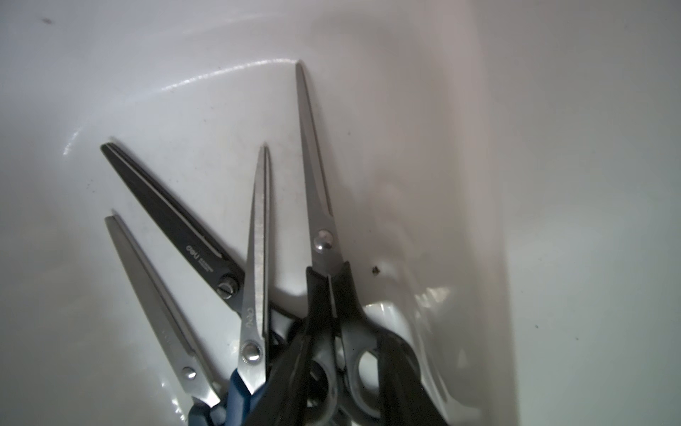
How far are the fingers' ends from the black scissors at (315, 391)? Answer in a sentence. The Euclidean distance from the gripper fingertips to the black scissors at (315, 391) is 2.0cm.
Which side would I find the blue scissors at (214, 410) on relative to my fingers, left or right? Answer in a sentence. To grasp the blue scissors at (214, 410), the jaws have to slide left.
My camera shows the blue scissors at (214, 410); should I move up or down in this frame to point straight at it? Answer in a sentence. As shown by the wrist cam, the gripper reaches the blue scissors at (214, 410) in aim by moving down.
How far does the camera sit from the blue scissors at (214, 410)? Answer in a sentence. From where the picture was taken, the blue scissors at (214, 410) is about 11.5cm away.
